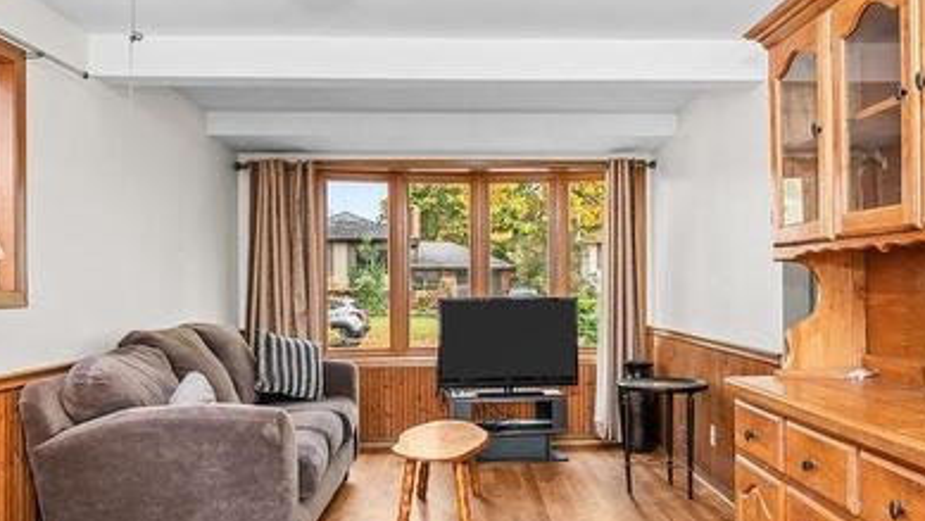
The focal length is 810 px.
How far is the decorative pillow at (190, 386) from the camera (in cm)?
368.3
